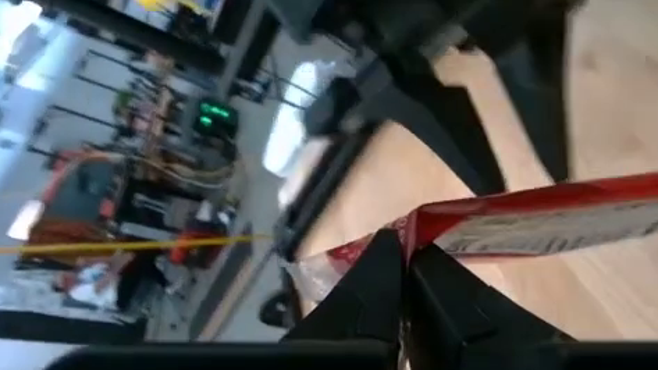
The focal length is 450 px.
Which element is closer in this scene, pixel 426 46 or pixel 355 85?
pixel 426 46

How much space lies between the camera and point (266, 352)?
3.6 cm

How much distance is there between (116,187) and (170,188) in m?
0.480

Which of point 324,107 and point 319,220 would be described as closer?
point 324,107

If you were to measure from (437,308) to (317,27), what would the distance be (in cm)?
13.8

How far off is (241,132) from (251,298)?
85.66 inches

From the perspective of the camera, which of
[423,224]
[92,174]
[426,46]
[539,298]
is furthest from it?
[92,174]

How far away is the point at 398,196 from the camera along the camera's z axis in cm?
51.3

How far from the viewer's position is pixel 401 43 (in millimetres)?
195

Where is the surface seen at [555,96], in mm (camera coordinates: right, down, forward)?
(91, -35, 174)

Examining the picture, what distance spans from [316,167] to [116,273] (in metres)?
3.925

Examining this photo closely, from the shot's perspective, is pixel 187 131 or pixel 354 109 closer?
pixel 354 109

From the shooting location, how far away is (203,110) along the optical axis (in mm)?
4917

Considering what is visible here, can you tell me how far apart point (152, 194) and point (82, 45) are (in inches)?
70.29

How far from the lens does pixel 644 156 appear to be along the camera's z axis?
0.277 meters

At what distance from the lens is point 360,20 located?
0.192 metres

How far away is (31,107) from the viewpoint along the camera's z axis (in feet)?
15.250

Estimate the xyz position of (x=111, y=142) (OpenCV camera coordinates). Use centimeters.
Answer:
(-224.5, -44.3, 481.7)

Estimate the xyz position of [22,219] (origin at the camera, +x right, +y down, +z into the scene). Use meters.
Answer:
(-2.922, 0.325, 4.494)

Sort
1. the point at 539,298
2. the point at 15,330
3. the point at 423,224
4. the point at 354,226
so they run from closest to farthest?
the point at 423,224
the point at 539,298
the point at 354,226
the point at 15,330

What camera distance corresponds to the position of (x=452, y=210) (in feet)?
0.317

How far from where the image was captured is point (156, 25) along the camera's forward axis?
36.68 inches

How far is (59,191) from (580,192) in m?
4.912
